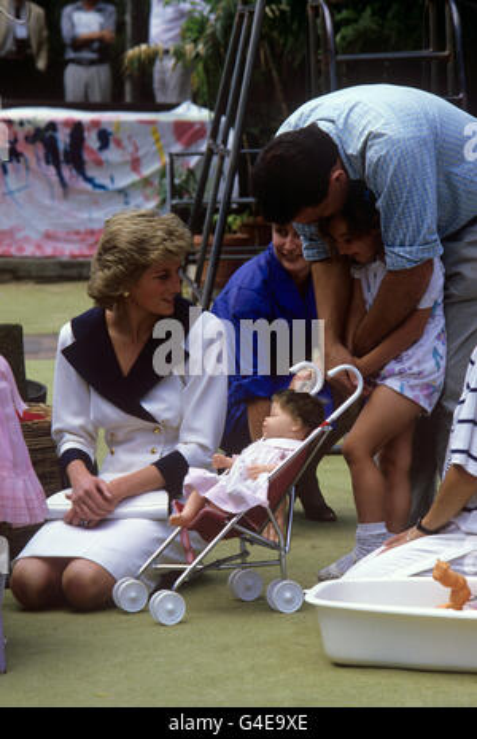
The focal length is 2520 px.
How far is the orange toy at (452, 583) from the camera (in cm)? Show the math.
Opposite edges: (442, 561), (461, 610)
Real size ≈ 12.1 cm
Apparent size = √((461 − 442)² + (610 − 561)²) = 53 px
Depth = focal length × real size / apparent size = 2520 × 12.1 / 53 = 575.3 cm
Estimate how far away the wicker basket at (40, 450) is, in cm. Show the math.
Opposite edges: (30, 404), (48, 496)
Real size ≈ 30.8 cm
Apparent size = √((48 − 30)² + (496 − 404)²) = 94 px
Depth = focal length × real size / apparent size = 2520 × 30.8 / 94 = 825.7 cm
